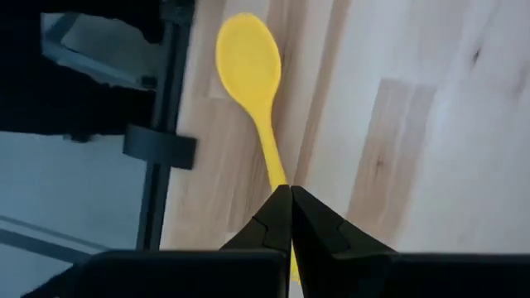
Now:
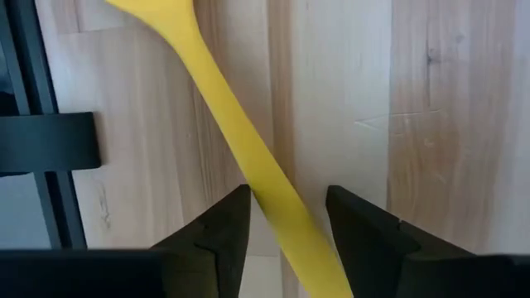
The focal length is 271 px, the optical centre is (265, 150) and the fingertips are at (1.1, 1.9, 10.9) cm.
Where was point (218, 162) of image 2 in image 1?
[259, 187]
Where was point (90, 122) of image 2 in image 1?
[193, 145]
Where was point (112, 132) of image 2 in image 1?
[203, 153]
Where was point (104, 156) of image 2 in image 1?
[194, 164]
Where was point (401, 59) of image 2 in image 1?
[365, 158]
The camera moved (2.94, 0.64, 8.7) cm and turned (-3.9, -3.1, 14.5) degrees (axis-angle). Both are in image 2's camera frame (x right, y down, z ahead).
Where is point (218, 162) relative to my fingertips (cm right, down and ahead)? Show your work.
Match in image 1: (259, 187)
Lens distortion: small
With the camera's turn undone = (259, 187) rotated by (3.9, 3.1, -14.5) degrees = (281, 167)
Disparity in x = 281 - 218 = 63 px
Pixels from centre = 281 - 265 = 16 px
Depth = (focal length · move right - pixels from centre · move ahead) / disparity = (271 · 2.94 - 16 · 8.7) / 63 = (796.74 - 139.2) / 63 = 657.54 / 63 = 10.4 cm
Right of the camera = (x - centre x) · depth / focal length = (218 - 265) · 10.4 / 271 = -1.8 cm
Down from the camera = (y - centre y) · depth / focal length = (162 - 150) · 10.4 / 271 = 0.5 cm
From the fingertips = (right, down, depth) - fingertips = (-1.8, 0.5, 10.4) - (1.1, 1.9, 10.9) = (-2.9, -1.4, -0.5) cm
If I closed now, would that point be between the fingertips? maybe
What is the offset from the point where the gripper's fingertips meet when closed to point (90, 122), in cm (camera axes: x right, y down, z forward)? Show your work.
Match in image 1: (193, 145)
Lens distortion: small
With the camera's turn undone = (193, 145) rotated by (3.9, 3.1, -14.5) degrees = (207, 143)
Disparity in x = 207 - 90 = 117 px
Pixels from centre = 207 - 265 = -58 px
Depth = (focal length · move right - pixels from centre · move ahead) / disparity = (271 · 2.94 - (-58) · 8.7) / 117 = (796.74 - (-504.6)) / 117 = 1301.34 / 117 = 11.1 cm
Right of the camera = (x - centre x) · depth / focal length = (90 - 265) · 11.1 / 271 = -7.2 cm
Down from the camera = (y - centre y) · depth / focal length = (122 - 150) · 11.1 / 271 = -1.1 cm
From the fingertips = (right, down, depth) - fingertips = (-7.2, -1.1, 11.1) - (1.1, 1.9, 10.9) = (-8.3, -3.0, 0.2) cm
If I closed now, would that point be between the fingertips? no
